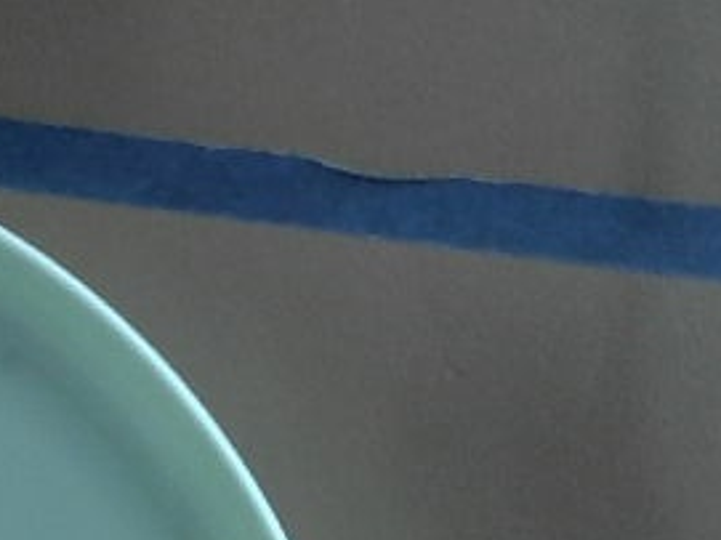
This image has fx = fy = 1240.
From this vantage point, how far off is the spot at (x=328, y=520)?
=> 16.8cm
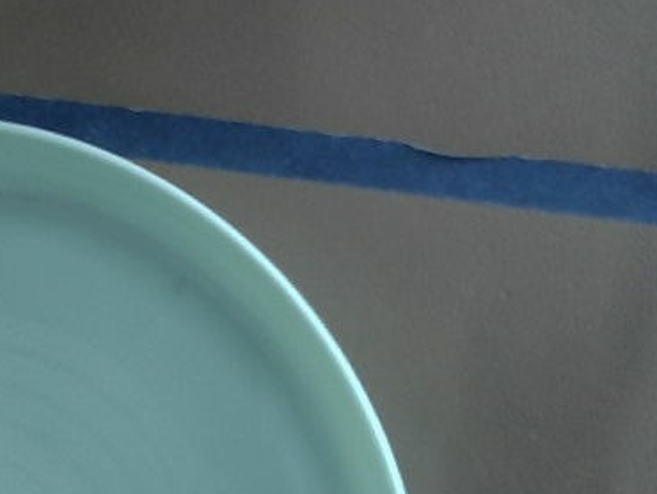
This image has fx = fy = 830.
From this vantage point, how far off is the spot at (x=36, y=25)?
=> 17.0cm
